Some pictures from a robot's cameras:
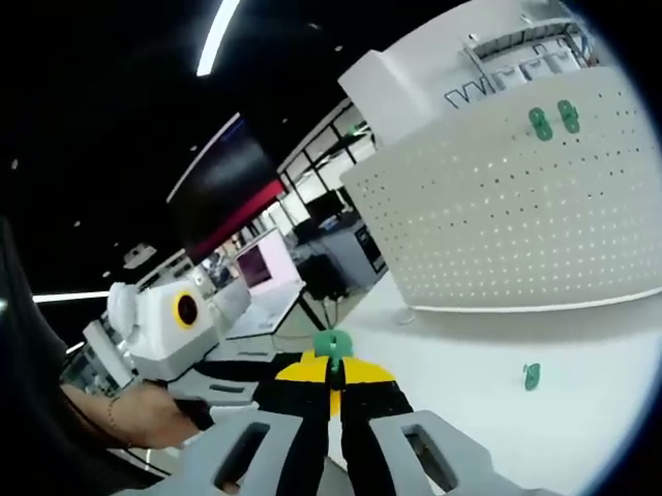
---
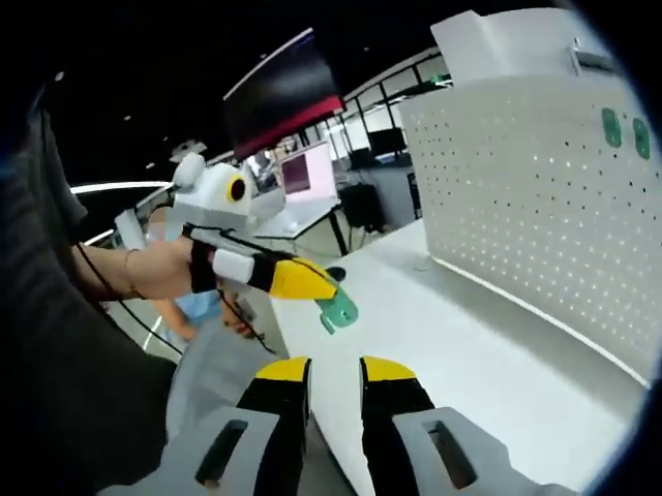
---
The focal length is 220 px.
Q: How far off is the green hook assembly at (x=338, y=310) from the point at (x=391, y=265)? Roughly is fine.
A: 0.41 m
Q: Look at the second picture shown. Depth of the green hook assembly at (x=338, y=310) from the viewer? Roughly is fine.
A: 0.17 m
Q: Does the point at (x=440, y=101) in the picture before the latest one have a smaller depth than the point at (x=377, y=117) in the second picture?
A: Yes
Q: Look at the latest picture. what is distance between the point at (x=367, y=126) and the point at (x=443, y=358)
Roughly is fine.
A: 5.60 m
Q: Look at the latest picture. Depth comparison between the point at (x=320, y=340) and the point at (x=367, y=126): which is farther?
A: The point at (x=367, y=126)
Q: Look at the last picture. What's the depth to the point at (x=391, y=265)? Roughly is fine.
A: 0.55 m
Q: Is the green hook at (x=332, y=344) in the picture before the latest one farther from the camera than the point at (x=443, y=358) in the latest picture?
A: No
